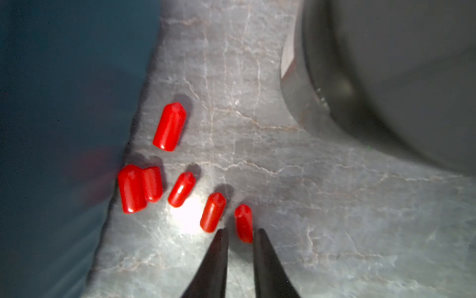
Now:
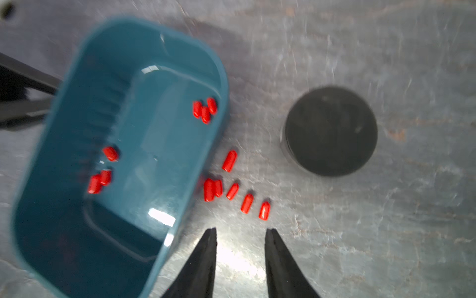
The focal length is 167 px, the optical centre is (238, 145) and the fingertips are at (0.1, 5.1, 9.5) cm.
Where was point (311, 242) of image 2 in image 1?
[336, 275]
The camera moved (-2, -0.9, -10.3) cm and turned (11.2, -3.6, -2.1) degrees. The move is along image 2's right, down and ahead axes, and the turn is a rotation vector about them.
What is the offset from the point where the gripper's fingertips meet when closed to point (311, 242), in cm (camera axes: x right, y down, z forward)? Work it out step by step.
Match in image 1: (336, 275)
Lens distortion: small
Without the rotation = (336, 275) rotated by (-11.2, 3.6, 2.1) degrees = (367, 351)
Disparity in y = 351 − 242 = 109 px
Pixels from centre = 351 − 145 = 206 px
Depth = (focal length × move down − pixels from centre × move ahead) ÷ disparity = (167 × (-0.9) − 206 × (-10.3)) ÷ 109 = (-150.3 − (-2121.8)) ÷ 109 = 1971.5 ÷ 109 = 18.1 cm
Right of the camera ≈ 7.9 cm
Down from the camera ≈ 9.9 cm
Offset = (right, down, depth) − fingertips = (7.9, 9.9, 18.1) − (0.1, 5.1, 9.5) = (7.8, 4.8, 8.6) cm
Between the fingers? no
